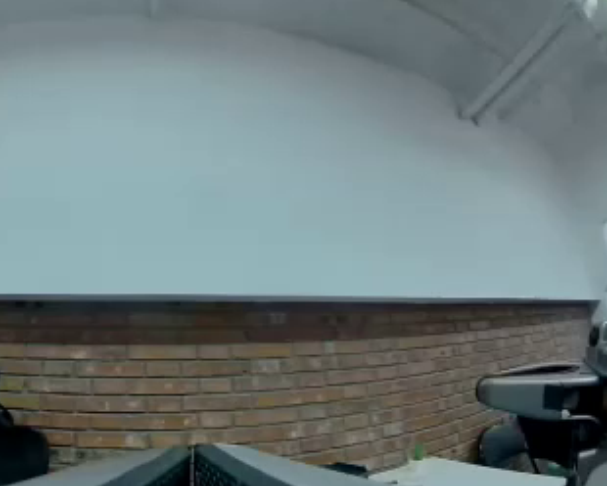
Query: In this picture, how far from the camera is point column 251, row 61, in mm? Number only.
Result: 1521
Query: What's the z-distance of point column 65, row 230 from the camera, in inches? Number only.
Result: 29.8
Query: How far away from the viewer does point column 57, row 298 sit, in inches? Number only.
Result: 27.1
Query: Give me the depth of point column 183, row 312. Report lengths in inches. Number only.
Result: 37.7
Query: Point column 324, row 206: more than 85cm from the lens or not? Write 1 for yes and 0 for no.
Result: 1
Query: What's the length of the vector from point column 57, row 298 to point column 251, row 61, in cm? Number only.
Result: 149.7
